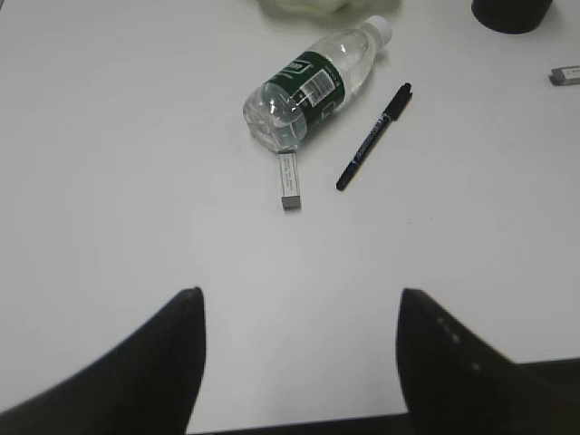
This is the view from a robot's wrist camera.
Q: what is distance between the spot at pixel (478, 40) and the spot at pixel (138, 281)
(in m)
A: 0.418 metres
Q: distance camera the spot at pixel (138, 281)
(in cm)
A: 34.0 centimetres
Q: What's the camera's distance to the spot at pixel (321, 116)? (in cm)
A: 38.0 centimetres
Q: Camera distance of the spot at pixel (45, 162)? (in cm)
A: 40.0 centimetres
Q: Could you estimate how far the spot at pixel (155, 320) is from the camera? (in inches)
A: 3.9 inches
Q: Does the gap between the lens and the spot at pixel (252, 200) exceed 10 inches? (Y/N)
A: Y
